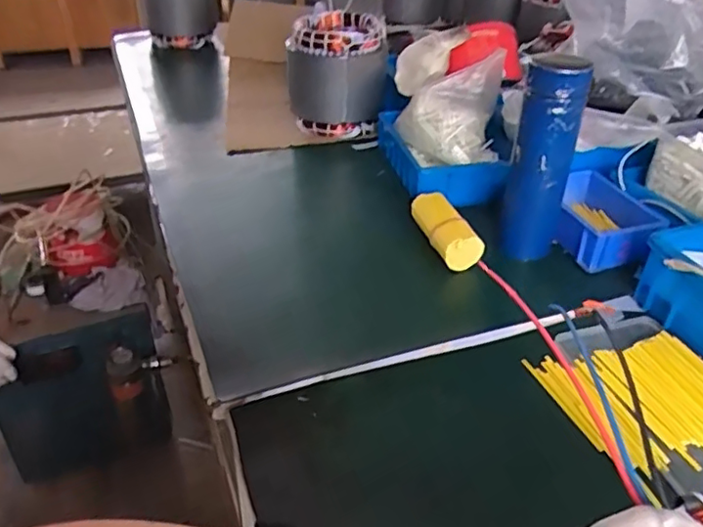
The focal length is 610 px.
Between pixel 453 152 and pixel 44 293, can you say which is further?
pixel 44 293

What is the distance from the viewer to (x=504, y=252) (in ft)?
2.327

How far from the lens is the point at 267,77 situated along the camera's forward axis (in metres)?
1.185

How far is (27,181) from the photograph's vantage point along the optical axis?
8.107 ft

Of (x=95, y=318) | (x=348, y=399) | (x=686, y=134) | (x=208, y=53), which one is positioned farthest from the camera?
(x=208, y=53)

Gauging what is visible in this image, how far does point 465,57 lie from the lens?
928mm

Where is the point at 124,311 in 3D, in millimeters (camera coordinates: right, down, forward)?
(-445, 94, 1196)

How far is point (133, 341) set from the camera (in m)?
1.222

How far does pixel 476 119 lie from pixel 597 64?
7.14 inches

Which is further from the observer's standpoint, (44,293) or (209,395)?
(44,293)

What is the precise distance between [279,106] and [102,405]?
72.3 centimetres

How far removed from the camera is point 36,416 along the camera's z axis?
3.980 feet

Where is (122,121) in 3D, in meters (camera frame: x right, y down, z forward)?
(-0.941, -0.584, 2.504)

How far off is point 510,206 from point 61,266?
0.965 meters

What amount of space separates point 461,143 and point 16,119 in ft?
7.267

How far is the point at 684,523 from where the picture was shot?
0.235 metres

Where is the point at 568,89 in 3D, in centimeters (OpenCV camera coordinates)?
(21.5, -17.2, 59.6)

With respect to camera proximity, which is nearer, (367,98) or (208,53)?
(367,98)

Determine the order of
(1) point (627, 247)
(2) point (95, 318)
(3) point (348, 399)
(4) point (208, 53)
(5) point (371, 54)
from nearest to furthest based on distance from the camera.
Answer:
1. (3) point (348, 399)
2. (1) point (627, 247)
3. (5) point (371, 54)
4. (2) point (95, 318)
5. (4) point (208, 53)

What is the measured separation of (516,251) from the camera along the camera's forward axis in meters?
0.706

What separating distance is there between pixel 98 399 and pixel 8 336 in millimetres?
222

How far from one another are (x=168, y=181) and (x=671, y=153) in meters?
0.658

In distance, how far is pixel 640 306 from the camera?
63.5cm
